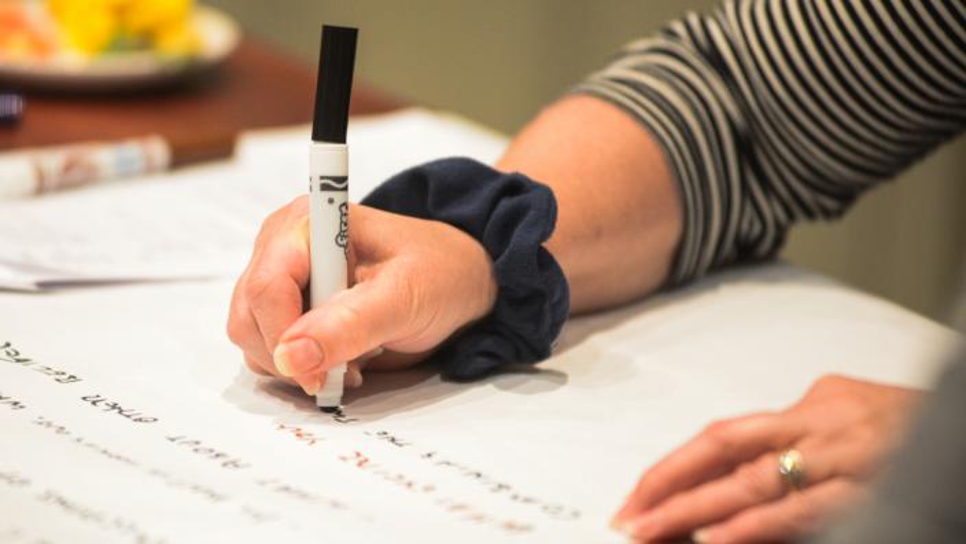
- estimated 3D distance, the white pen barrel at column 328, row 241 to point column 493, row 356 (cm): 10
- the navy blue scrunchie at column 508, row 249 → point column 844, row 8 length (cm): 23
- point column 844, row 8 z distance from camera (cm): 86
- distance to point column 590, row 168 minus distance to the white pen barrel at column 328, row 241 (cm): 15
- the navy blue scrunchie at column 508, row 249 range from camera (cm): 75
- point column 493, row 356 camera distance (cm): 76
- 3D dist point column 590, row 168 to point column 552, row 460 (cm): 20
